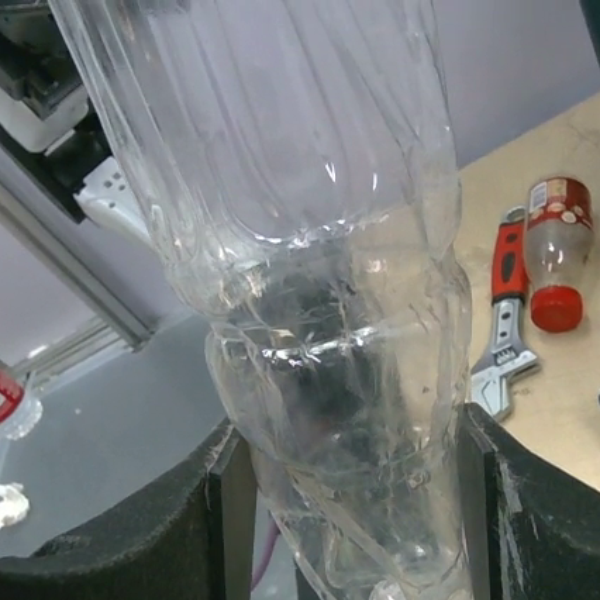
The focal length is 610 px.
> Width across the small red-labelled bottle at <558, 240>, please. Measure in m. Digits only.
0.050
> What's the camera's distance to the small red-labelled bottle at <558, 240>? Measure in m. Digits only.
0.483
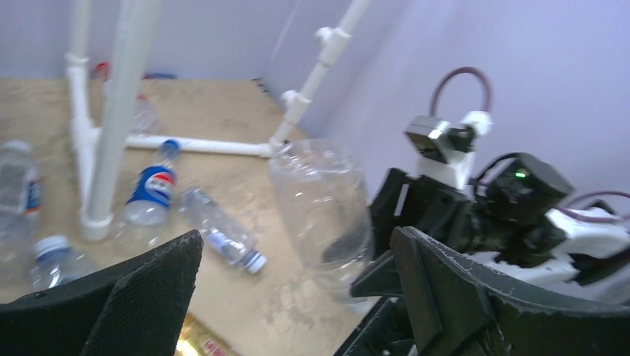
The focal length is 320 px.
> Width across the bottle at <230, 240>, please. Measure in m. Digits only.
0.055
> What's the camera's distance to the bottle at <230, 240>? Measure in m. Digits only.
0.509
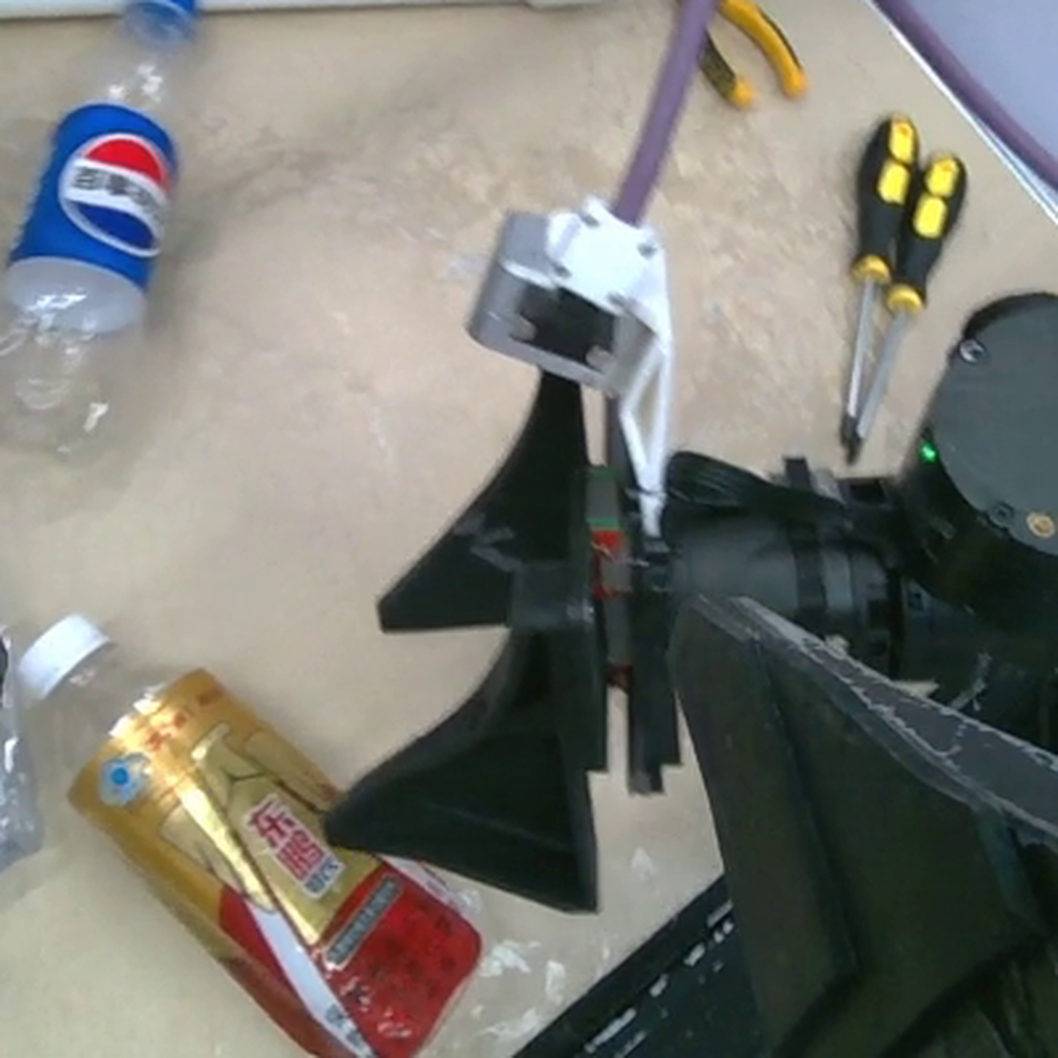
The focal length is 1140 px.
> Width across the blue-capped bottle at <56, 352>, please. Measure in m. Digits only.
0.054
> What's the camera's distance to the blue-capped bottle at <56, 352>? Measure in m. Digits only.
0.422
